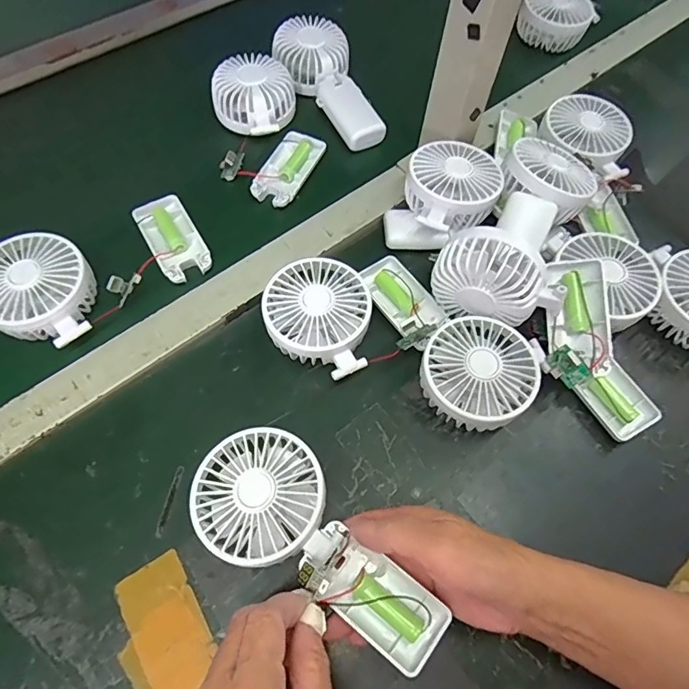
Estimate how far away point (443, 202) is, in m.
0.43
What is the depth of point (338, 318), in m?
0.39
